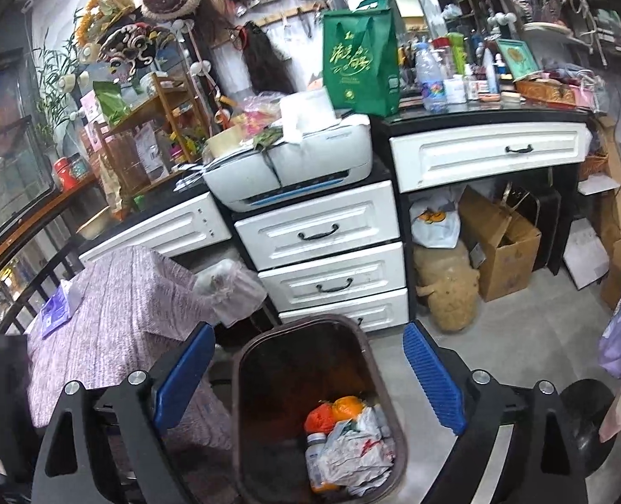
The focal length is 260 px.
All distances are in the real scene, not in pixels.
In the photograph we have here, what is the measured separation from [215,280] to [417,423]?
2.575ft

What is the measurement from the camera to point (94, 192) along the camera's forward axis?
3.621ft

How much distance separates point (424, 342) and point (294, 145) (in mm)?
516

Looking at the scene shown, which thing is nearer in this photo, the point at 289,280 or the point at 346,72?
the point at 346,72

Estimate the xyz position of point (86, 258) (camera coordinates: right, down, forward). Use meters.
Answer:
(-0.953, 0.024, 0.805)

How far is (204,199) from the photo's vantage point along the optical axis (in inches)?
25.67

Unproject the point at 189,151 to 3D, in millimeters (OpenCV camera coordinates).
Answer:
(-465, -390, 875)

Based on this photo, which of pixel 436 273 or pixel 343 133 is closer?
pixel 343 133

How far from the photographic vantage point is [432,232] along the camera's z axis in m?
0.858

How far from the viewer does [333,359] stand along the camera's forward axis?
45.9 cm

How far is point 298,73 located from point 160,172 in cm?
63.2

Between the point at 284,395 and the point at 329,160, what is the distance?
0.515m

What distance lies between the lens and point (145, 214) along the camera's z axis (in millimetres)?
701

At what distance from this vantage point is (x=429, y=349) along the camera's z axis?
8.6 cm

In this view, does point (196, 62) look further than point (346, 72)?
Yes

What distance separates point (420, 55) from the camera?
1.625ft

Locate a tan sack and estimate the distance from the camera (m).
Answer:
(449, 290), 0.774 m

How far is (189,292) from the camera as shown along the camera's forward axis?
401 mm
